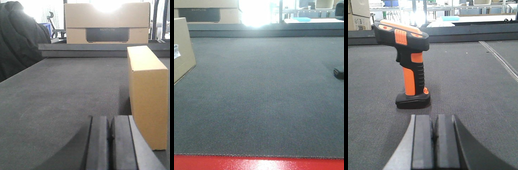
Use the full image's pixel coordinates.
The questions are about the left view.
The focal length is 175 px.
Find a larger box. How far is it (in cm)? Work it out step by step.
Position in the image: (107, 23)
Edge pixels: (66, 22), (149, 22)
Span in the image = 149 - 66 = 83 px
Actual span ≈ 46.6 cm
Distance = focal length * actual span / span in the image = 175 * 46.6 / 83 = 98.3 cm
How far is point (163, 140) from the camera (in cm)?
30.6
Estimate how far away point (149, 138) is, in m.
0.304
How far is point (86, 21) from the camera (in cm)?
98.9
